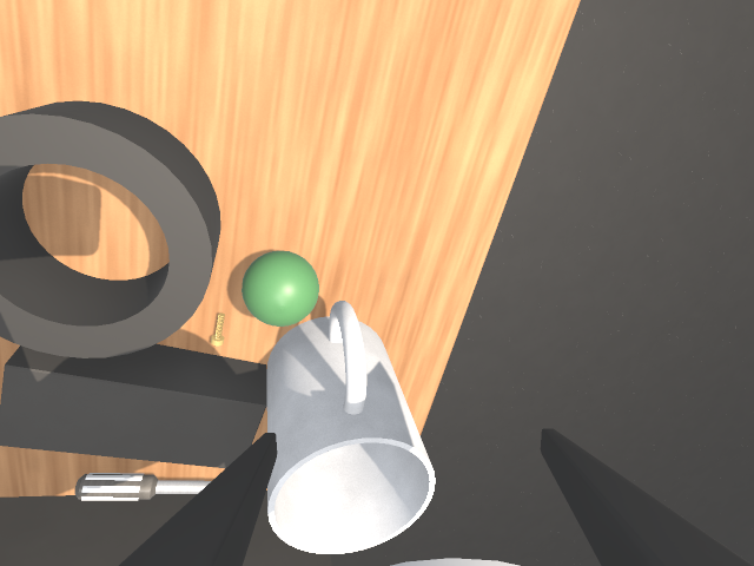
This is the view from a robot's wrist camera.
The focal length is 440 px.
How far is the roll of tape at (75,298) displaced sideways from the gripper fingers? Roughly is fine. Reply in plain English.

Close to 164 mm left.

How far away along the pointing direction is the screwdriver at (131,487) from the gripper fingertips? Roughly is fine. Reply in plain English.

Looks like 120 mm.

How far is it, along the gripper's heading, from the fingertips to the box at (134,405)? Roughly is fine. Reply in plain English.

77 mm from the fingertips.

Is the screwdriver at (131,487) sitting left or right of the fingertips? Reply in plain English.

Easy: left.

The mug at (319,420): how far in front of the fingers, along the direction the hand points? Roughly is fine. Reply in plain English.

About 49 mm along the axis.

